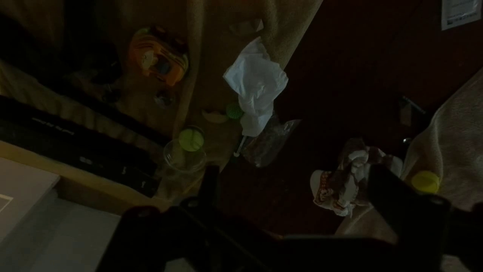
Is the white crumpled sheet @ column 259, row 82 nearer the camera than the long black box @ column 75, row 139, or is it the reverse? the white crumpled sheet
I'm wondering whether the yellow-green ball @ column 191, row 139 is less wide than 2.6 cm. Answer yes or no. no
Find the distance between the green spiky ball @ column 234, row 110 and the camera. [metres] roughly 0.631 m
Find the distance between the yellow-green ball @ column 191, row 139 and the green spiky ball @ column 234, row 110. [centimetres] roughly 12.2 cm
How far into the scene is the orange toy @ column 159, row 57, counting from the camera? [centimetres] roughly 54.3 cm
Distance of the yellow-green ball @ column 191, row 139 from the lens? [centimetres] roughly 64.7 cm
